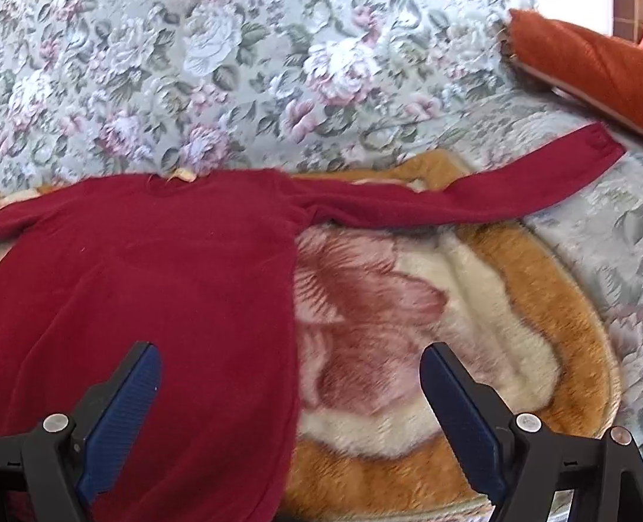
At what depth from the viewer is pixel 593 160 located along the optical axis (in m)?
0.306

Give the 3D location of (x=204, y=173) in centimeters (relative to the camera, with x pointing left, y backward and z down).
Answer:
(18.7, -55.5, -14.0)

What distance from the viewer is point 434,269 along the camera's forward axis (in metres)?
0.327

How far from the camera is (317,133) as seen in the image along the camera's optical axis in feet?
1.770

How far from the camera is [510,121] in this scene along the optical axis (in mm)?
452

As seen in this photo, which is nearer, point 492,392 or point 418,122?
point 492,392

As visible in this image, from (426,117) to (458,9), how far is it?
9.01 inches

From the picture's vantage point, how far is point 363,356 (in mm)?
239

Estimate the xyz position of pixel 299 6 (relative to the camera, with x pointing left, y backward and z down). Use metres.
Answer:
(0.025, -0.497, -0.419)

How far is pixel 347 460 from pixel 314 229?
24.7cm

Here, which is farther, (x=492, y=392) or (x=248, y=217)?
(x=248, y=217)

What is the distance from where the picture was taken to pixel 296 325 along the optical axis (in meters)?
0.266

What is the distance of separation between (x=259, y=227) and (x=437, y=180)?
0.254 m

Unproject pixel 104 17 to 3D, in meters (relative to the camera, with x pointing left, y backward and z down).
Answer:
(0.384, -0.466, -0.446)

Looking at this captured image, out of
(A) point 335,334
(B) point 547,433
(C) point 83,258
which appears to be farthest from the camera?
(C) point 83,258

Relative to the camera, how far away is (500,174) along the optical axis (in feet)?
1.280

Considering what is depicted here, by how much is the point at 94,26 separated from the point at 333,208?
570 mm

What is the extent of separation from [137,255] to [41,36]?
58.2 cm

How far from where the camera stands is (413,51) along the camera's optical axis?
519 mm

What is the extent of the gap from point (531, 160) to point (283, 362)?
1.181 feet

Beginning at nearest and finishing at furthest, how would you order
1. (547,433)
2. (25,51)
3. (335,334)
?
(547,433) → (335,334) → (25,51)

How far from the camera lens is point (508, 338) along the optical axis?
24.3 cm

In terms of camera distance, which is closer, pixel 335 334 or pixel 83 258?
pixel 335 334
